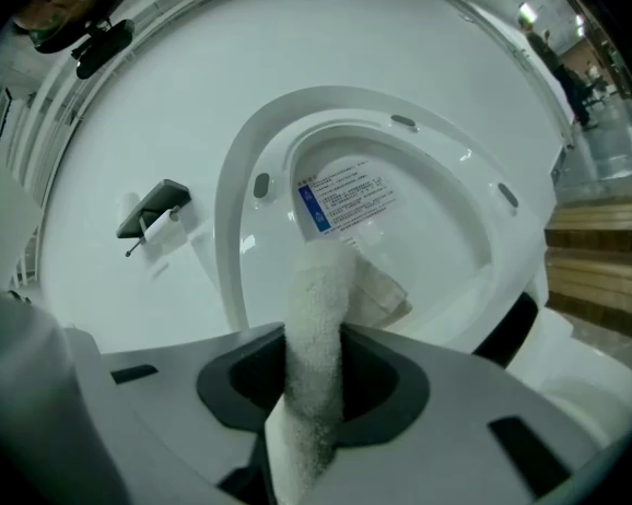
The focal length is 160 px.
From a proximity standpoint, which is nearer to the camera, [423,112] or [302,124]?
[423,112]

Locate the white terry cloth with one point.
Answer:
[318, 306]

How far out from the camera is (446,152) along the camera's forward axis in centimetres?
19.5

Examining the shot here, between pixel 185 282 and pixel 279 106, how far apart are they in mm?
479

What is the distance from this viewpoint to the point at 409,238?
222mm

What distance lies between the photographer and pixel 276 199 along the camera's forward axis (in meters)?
0.182

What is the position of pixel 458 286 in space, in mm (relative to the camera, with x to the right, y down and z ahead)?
(222, 56, 210)

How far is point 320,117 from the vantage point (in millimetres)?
259

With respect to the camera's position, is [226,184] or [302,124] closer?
[226,184]

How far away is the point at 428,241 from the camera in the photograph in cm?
21.9

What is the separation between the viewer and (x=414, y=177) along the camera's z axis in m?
0.230

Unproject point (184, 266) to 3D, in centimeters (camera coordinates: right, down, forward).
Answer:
(-35.3, 4.0, 37.6)

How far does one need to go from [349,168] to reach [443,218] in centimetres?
16.9

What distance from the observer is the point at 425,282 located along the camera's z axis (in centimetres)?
21.4

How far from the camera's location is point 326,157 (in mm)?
247

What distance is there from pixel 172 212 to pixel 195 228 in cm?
8.6

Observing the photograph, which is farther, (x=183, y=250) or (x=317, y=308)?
(x=183, y=250)

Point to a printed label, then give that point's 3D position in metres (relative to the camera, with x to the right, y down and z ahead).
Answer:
(339, 199), at (0.035, -0.079, 0.237)

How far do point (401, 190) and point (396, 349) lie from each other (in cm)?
23.7
